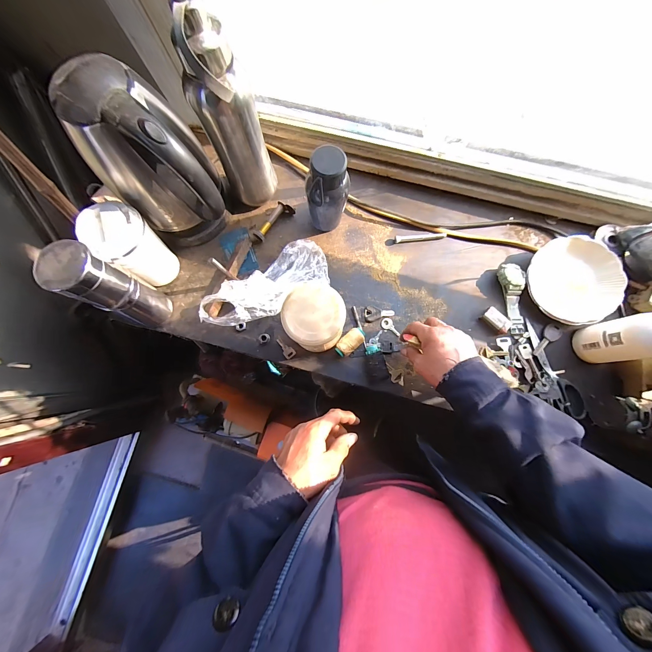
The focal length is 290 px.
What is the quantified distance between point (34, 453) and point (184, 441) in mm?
461

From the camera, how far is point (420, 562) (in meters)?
0.225

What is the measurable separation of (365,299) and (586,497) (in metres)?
0.353

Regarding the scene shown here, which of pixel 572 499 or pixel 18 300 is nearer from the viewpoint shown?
pixel 572 499

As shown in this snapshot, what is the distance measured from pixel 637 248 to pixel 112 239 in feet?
2.553

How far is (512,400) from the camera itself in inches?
12.87

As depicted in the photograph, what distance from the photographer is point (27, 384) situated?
75.2cm

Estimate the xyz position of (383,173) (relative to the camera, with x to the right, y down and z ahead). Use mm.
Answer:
(105, -278, 524)

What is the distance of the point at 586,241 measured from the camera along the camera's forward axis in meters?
0.476

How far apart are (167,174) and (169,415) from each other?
661 mm

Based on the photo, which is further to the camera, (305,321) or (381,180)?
(381,180)

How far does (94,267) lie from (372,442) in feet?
3.447

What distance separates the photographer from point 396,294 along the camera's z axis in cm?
50.0

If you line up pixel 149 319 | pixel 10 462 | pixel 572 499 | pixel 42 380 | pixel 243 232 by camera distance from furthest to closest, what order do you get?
pixel 42 380
pixel 10 462
pixel 243 232
pixel 149 319
pixel 572 499

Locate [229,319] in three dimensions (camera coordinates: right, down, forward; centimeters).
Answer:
(-15.8, -1.0, 47.0)

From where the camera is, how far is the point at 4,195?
23.98 inches

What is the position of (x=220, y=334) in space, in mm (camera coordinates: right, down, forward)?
(-176, 15, 479)

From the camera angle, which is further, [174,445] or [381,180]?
[174,445]

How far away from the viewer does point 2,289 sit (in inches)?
25.46

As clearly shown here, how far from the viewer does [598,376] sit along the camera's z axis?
471mm

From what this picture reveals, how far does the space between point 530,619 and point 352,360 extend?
1.121ft

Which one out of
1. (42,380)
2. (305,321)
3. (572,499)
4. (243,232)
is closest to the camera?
(572,499)

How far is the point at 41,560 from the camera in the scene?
1021 millimetres
